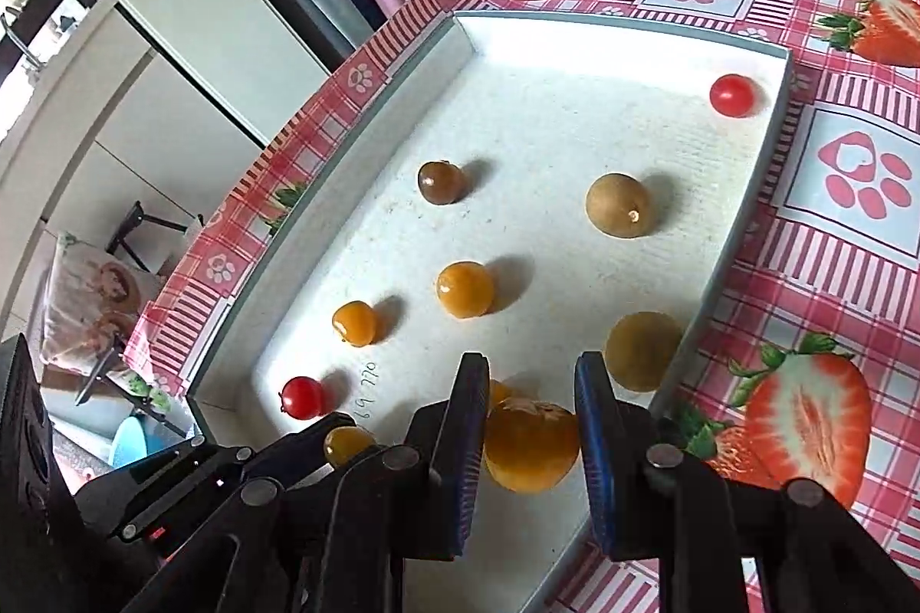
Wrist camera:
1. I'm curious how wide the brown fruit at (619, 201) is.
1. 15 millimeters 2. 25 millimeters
2
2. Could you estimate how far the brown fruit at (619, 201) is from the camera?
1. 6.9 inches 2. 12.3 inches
1
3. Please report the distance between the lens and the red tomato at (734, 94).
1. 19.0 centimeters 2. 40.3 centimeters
1
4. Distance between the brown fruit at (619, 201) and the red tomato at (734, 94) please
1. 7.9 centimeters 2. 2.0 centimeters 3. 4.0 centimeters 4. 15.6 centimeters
1
